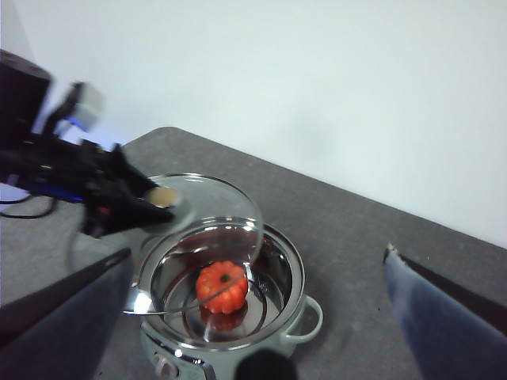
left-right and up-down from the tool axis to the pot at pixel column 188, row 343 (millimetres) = 85 to the left and 258 down
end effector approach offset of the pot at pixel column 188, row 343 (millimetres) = 219
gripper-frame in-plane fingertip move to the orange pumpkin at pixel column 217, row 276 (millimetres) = 64 to the left and 249 down
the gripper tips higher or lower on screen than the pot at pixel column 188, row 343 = higher
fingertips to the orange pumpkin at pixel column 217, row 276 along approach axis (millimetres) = 342
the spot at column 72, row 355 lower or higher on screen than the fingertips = lower
